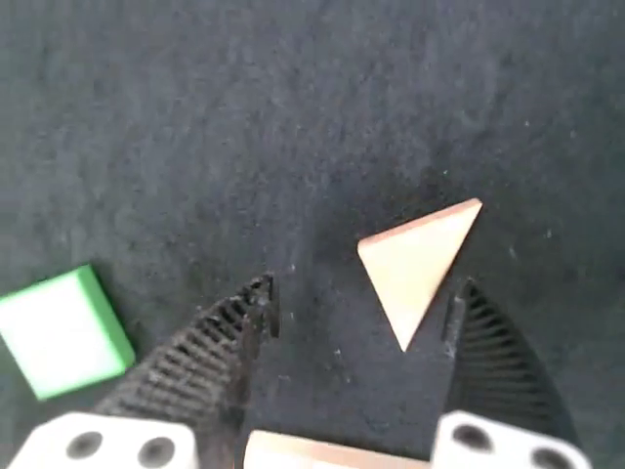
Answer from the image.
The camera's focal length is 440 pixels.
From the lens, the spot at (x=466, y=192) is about 12.9 centimetres away.
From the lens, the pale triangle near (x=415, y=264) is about 13.2 centimetres away.
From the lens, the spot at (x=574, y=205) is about 12.7 centimetres away.
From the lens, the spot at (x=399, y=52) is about 12.0 centimetres away.
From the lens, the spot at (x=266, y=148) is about 13.1 centimetres away.
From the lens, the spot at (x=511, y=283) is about 13.6 centimetres away.
